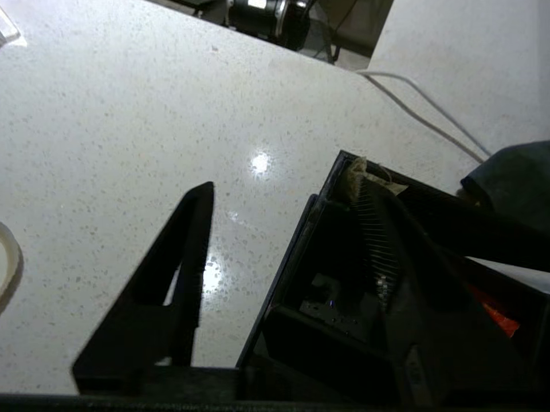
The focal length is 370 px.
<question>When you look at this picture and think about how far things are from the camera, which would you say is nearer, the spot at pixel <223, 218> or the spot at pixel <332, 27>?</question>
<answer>The spot at pixel <223, 218></answer>
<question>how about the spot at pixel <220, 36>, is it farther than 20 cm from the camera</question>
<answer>Yes</answer>
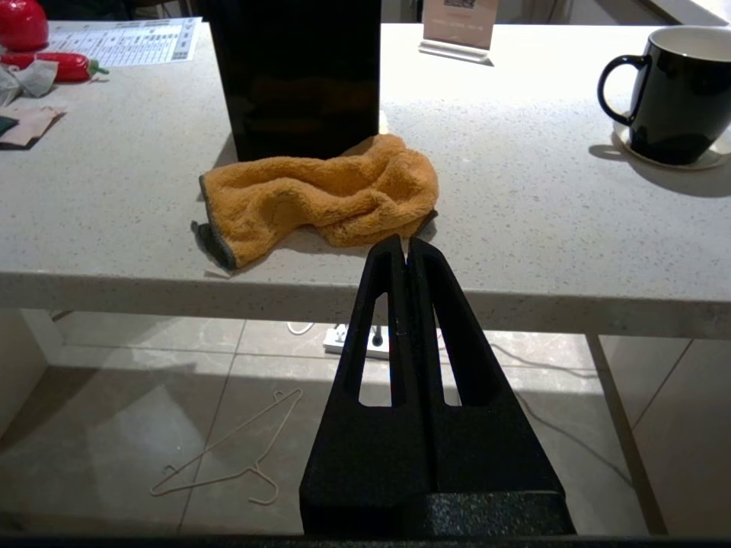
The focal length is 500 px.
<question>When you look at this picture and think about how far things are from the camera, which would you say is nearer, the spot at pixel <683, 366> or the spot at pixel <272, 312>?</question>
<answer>The spot at pixel <272, 312></answer>
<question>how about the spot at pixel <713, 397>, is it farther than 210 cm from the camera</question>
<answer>No</answer>
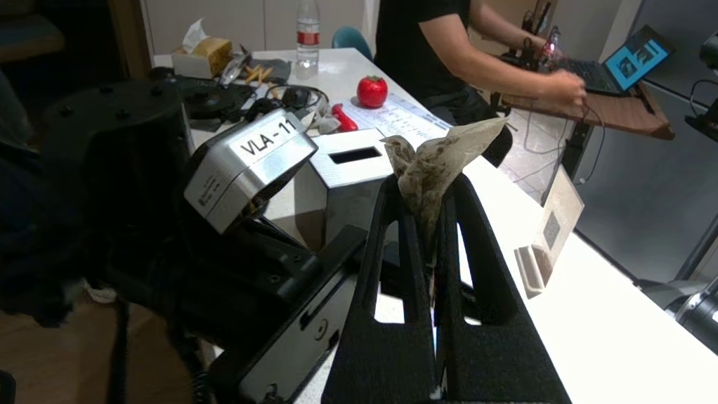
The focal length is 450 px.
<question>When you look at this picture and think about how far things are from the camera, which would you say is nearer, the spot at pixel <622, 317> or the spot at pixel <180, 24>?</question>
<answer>The spot at pixel <622, 317></answer>
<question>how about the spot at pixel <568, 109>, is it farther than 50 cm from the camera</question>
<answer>Yes</answer>
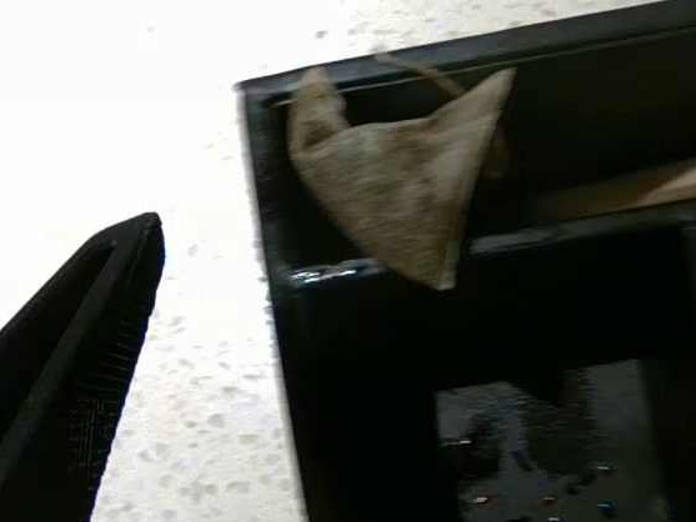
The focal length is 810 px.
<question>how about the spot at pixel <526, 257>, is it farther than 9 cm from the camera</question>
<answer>Yes</answer>
